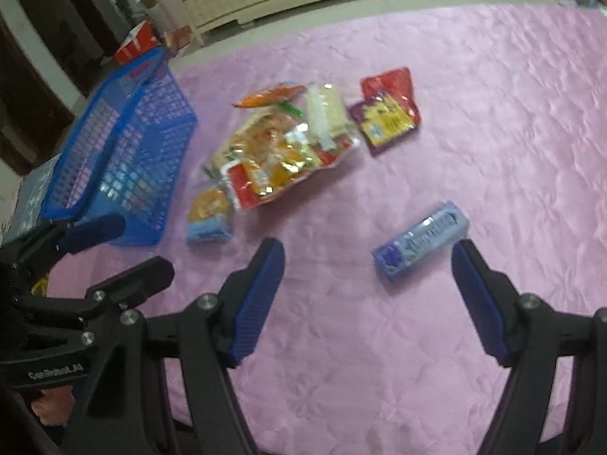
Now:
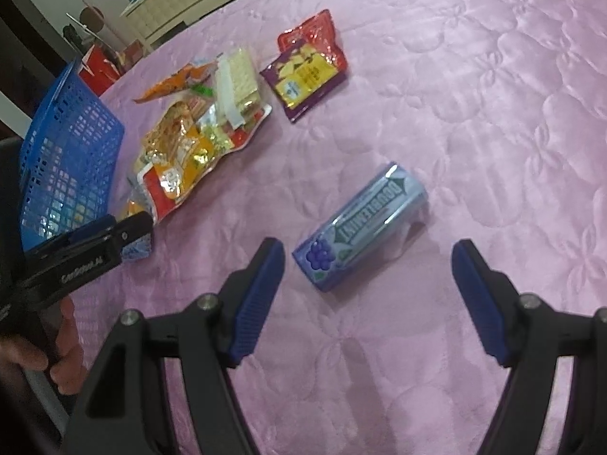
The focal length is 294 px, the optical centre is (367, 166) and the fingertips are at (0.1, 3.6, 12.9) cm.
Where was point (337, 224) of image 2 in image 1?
[408, 237]
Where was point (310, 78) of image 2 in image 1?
[392, 125]
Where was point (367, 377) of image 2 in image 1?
[410, 350]
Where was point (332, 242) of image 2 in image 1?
[403, 248]
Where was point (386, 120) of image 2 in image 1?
[445, 169]
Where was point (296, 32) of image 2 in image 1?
[378, 80]
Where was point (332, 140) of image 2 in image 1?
[404, 177]
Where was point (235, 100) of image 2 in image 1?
[328, 128]
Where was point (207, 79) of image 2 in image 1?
[292, 99]
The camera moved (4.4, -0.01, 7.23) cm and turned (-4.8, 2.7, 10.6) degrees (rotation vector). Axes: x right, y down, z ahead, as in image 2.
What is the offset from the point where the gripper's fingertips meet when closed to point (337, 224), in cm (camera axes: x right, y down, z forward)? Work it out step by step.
Same point in image 1: (408, 237)
Lens distortion: small
Corrected for the turn = (408, 237) rotated by (4.8, -2.7, -10.6) degrees = (403, 204)
Disparity in x = 403 − 337 = 66 px
Pixels from centre = 403 − 367 = 36 px
Depth = (focal length × move right − pixels from centre × move ahead) / disparity = (294 × 4.4 − 36 × 7.23) / 66 = (1293.6 − 260.28) / 66 = 1033.32 / 66 = 15.7 cm
Right of the camera ≈ -1.7 cm
Down from the camera ≈ 3.2 cm
Offset = (right, down, depth) − fingertips = (-1.7, 3.2, 15.7) − (0.1, 3.6, 12.9) = (-1.8, -0.4, 2.8) cm
Would the fingertips close on that exact spot? no
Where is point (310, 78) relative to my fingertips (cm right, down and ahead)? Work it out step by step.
Same point in image 1: (392, 125)
Lens distortion: small
Corrected for the turn = (392, 125) rotated by (4.8, -2.7, -10.6) degrees = (368, 97)
Disparity in x = 368 − 310 = 58 px
Pixels from centre = 368 − 367 = 1 px
Depth = (focal length × move right − pixels from centre × move ahead) / disparity = (294 × 4.4 − 1 × 7.23) / 58 = (1293.6 − 7.23) / 58 = 1286.37 / 58 = 22.2 cm
Right of the camera ≈ -4.5 cm
Down from the camera ≈ -6.9 cm
Offset = (right, down, depth) − fingertips = (-4.5, -6.9, 22.2) − (0.1, 3.6, 12.9) = (-4.6, -10.5, 9.3) cm
Would the fingertips close on that exact spot? no
